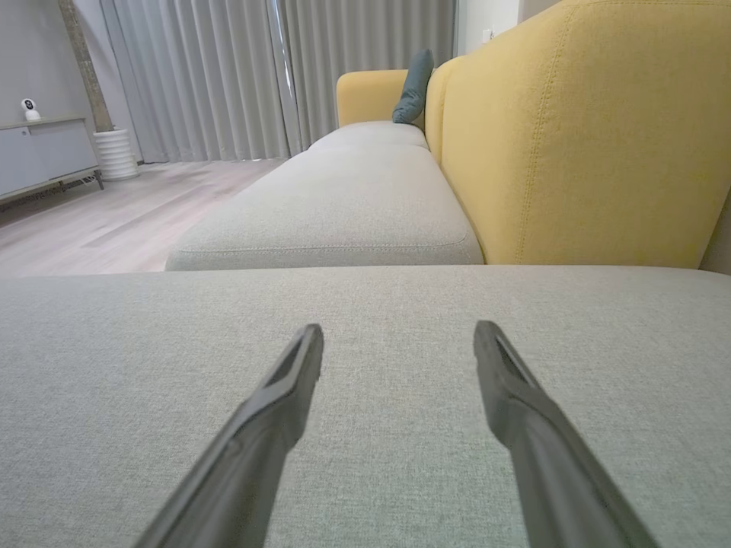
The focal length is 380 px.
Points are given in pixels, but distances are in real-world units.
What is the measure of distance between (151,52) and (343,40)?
175.2cm

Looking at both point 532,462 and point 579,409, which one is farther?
point 579,409

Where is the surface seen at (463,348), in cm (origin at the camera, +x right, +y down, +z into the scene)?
(7.4, 5.7, 27.5)

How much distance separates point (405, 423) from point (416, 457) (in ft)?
0.078

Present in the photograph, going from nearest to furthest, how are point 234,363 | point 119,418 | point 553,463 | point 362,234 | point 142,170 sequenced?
point 553,463 < point 119,418 < point 234,363 < point 362,234 < point 142,170

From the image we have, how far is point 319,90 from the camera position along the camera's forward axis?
11.814 ft

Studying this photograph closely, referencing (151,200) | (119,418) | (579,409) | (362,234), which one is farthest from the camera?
(151,200)

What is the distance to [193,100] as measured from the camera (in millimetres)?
3741

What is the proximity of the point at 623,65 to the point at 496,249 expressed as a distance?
291 mm

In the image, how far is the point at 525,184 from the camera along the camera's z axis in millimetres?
528

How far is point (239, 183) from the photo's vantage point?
285.9 centimetres

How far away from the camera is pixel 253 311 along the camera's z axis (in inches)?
13.70

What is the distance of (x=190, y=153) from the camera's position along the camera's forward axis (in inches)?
154.91

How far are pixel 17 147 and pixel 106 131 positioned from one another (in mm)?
1065

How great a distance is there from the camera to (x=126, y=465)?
8.13 inches

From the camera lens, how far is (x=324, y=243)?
2.089 ft

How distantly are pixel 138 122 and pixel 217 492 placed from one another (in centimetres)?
463.3

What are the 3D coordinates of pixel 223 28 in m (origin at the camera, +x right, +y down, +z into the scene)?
(-1.228, -2.129, 3.470)

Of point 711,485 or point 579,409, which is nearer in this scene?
point 711,485

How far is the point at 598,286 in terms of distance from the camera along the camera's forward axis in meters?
0.367

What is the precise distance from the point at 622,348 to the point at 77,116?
136.43 inches

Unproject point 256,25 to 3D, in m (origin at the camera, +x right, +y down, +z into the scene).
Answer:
(-0.930, -2.142, 3.438)
